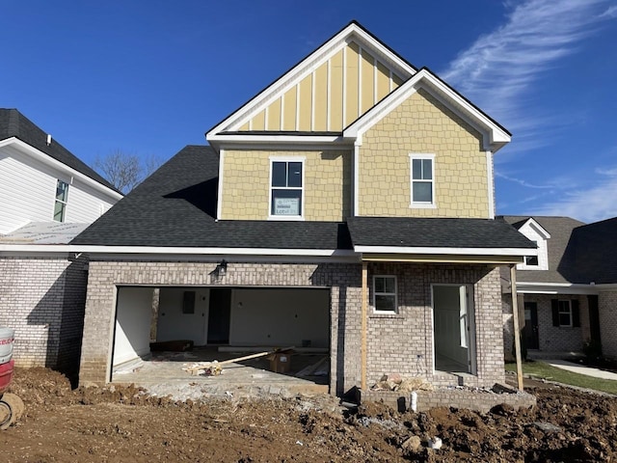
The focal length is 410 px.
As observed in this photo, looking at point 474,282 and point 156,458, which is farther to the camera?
point 474,282

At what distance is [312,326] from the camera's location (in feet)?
52.6

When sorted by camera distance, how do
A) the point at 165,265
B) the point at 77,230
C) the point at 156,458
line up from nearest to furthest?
the point at 156,458
the point at 165,265
the point at 77,230

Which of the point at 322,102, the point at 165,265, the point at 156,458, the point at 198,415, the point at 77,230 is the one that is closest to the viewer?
the point at 156,458

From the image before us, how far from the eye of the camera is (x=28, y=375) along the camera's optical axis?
1026cm

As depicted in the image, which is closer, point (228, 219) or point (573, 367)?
point (228, 219)

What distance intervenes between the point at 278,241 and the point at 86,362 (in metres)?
5.27

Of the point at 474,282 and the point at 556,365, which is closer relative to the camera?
the point at 474,282

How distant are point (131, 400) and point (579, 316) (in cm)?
1803

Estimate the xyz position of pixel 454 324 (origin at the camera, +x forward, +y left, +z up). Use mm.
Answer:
(12828, -4522, -2880)

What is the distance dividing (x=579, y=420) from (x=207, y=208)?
10.0 meters

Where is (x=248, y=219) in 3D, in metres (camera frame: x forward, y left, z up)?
(11.39, 1.66, 0.33)

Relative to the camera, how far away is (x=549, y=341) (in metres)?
18.0

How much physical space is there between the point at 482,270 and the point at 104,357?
933cm

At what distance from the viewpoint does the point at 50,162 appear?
49.5ft

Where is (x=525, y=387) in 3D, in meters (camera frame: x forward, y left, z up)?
(10.96, -5.75, -4.12)

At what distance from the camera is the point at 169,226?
1090 cm

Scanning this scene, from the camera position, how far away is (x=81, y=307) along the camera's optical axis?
12.8 meters

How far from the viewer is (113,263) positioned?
1010 cm

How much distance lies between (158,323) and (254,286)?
25.8ft

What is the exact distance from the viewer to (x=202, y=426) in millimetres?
7438

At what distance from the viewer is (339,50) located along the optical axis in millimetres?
12352

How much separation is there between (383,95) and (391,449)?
9.43 meters
